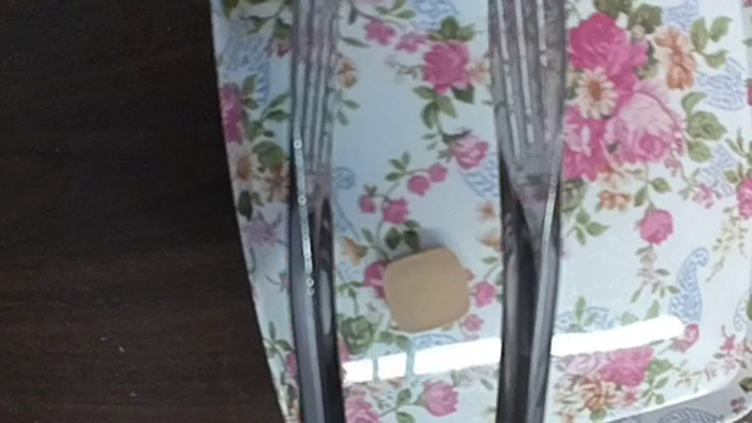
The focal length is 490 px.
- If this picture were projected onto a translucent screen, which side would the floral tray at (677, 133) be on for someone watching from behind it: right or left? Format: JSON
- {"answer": "left"}
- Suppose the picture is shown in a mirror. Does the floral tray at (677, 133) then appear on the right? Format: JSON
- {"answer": "no"}
